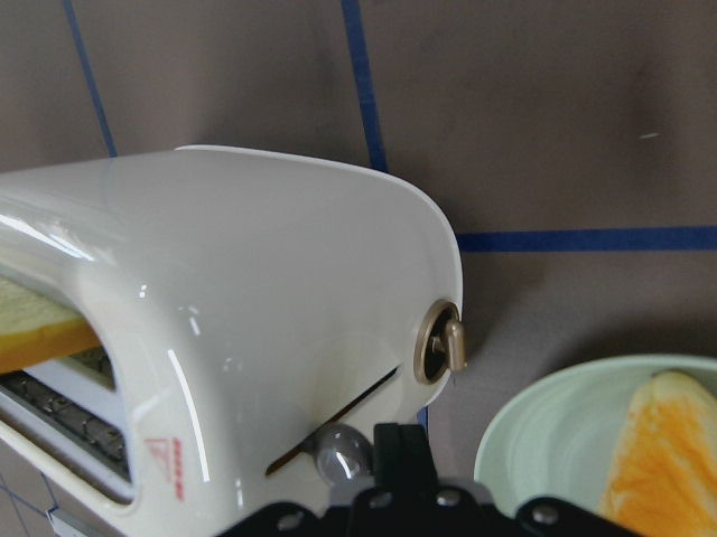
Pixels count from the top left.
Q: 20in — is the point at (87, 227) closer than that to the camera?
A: yes
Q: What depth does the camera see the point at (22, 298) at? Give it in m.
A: 0.190m
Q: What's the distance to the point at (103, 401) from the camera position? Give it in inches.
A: 7.3in
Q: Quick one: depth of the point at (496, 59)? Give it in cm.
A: 22.4cm
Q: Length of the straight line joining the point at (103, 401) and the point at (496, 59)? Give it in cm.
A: 20.7cm
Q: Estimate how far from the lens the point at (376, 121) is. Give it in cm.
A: 26.8cm
